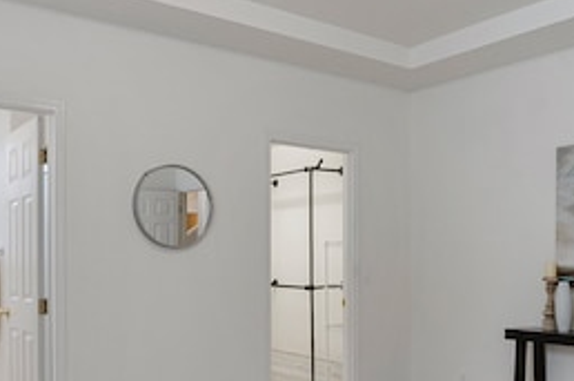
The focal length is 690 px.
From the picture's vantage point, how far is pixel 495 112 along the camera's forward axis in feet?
15.3

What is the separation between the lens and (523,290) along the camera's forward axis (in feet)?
14.2

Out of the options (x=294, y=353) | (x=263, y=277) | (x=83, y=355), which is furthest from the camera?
(x=294, y=353)

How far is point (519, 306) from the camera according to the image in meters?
4.36

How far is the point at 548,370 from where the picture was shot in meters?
4.17

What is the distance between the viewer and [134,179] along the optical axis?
408 cm

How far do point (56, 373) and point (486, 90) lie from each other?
327 cm

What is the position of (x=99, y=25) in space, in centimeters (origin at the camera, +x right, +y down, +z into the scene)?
(-102, -89, 403)

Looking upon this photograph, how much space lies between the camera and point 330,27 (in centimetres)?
441

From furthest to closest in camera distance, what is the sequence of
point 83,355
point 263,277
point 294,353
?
point 294,353 > point 263,277 > point 83,355

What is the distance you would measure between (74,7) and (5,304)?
2066 mm

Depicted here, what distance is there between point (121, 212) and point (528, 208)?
2.53 metres

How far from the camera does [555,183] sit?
4.22 m

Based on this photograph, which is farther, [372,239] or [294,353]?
[294,353]

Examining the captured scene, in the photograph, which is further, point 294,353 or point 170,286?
point 294,353

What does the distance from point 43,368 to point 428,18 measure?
9.86 feet

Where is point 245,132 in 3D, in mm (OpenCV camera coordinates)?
(-249, -354, 4529)

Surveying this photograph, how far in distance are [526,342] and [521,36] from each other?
1817 mm

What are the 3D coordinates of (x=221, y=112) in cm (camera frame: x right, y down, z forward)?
(-39, -47, 444)

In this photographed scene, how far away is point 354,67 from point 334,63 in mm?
169

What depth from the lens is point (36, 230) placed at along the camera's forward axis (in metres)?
3.95

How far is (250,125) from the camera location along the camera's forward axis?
4551mm

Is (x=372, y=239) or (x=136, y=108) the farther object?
(x=372, y=239)
